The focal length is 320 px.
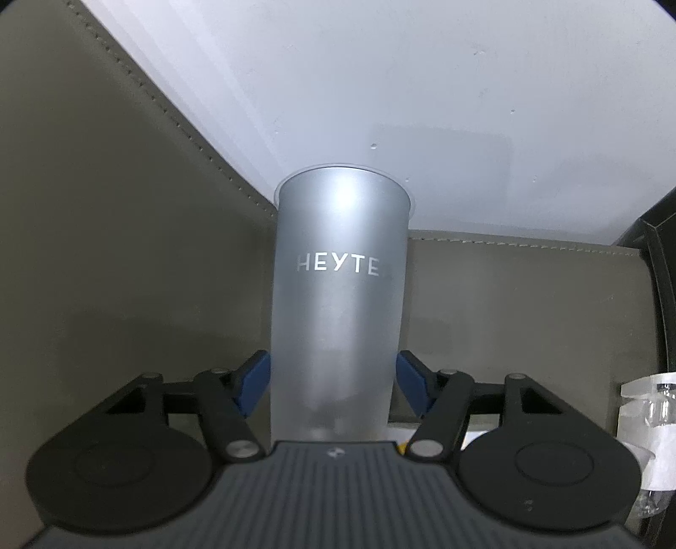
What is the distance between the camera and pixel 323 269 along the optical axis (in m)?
0.124

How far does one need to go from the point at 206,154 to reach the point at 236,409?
134 mm

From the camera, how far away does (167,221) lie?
12.6 cm

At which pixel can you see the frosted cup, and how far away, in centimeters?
(338,296), 12.3 centimeters

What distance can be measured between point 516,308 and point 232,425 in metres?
0.187

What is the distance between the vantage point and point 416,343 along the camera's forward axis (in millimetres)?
180

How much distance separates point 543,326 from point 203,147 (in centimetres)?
23.7

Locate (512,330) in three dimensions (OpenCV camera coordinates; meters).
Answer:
(0.115, 0.030, 0.179)

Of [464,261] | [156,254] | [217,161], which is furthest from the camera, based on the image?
[464,261]

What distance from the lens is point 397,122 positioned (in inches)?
6.24

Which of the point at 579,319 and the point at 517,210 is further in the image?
the point at 517,210

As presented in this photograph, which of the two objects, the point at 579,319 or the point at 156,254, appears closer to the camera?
the point at 156,254

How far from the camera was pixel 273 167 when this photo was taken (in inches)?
8.07

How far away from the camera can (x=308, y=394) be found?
120 millimetres

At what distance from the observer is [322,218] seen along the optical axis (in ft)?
0.414

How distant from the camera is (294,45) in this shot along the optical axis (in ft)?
0.391

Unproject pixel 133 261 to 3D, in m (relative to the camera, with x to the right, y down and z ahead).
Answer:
(-0.082, -0.009, 0.108)

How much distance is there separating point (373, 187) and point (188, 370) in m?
0.119

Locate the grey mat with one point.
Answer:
(106, 275)
